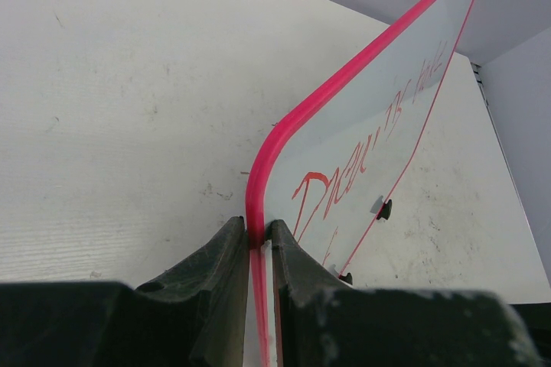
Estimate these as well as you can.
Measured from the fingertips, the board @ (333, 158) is 0.06 metres away.
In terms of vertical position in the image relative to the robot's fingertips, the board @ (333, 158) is further up.
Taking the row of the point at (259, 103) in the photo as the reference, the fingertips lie below it.
